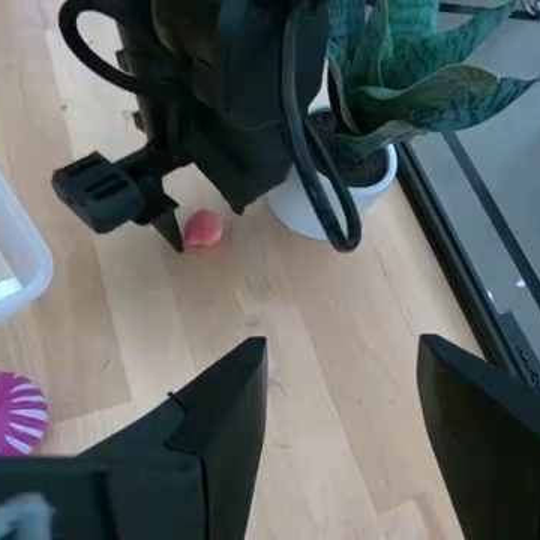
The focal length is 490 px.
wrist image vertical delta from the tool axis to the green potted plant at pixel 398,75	up 66 mm
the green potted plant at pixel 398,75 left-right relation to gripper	right
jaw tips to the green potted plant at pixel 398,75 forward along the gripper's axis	264 mm
